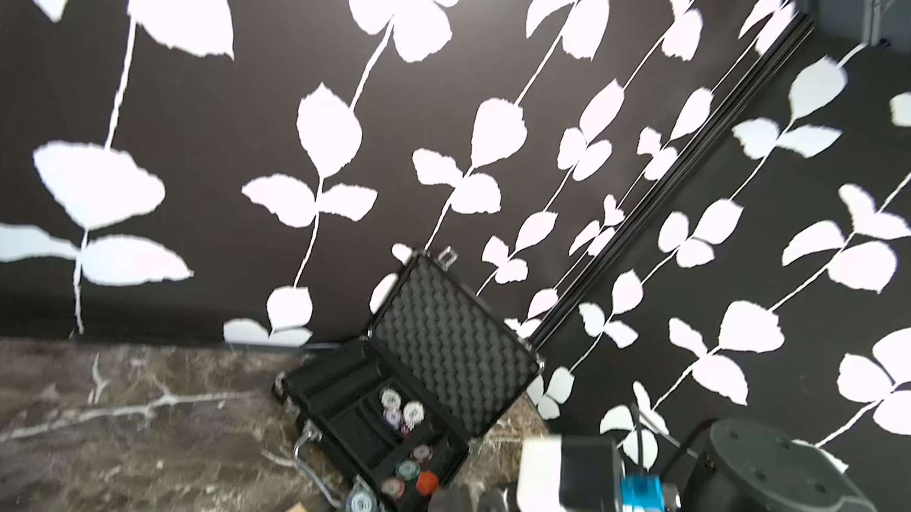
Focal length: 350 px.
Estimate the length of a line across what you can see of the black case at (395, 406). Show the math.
Physical size ~ 32.4 cm
Opposite edges: (336, 464), (491, 313)
Size in pixels = sqrt((491 - 336)**2 + (464 - 313)**2) = 216 px
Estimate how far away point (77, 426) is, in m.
0.39
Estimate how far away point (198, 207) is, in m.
0.45
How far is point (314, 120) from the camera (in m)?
0.44
